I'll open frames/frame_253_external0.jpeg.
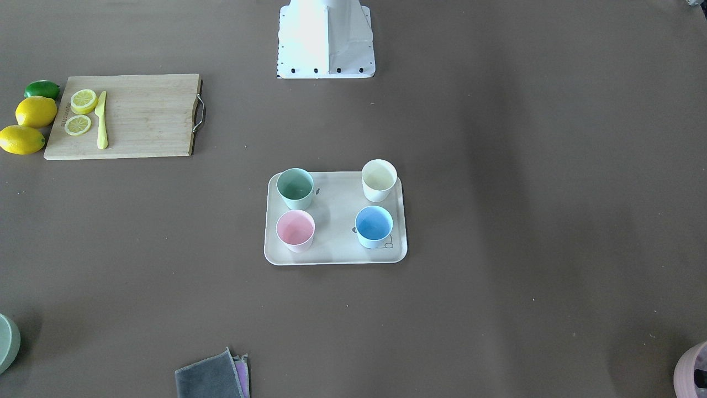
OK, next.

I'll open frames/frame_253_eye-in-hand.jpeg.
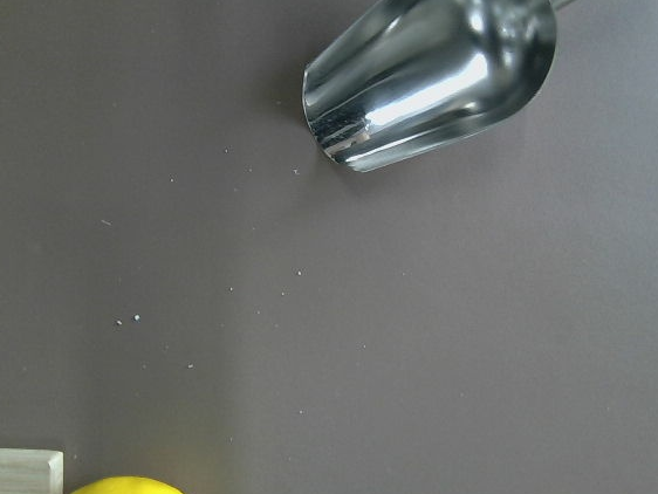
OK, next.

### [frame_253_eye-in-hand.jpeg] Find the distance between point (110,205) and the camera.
0.337m

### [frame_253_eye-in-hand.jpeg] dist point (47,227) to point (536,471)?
0.347m

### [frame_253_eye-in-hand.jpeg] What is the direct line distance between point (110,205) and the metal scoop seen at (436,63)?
0.213m

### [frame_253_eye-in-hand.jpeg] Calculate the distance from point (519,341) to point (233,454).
0.196m

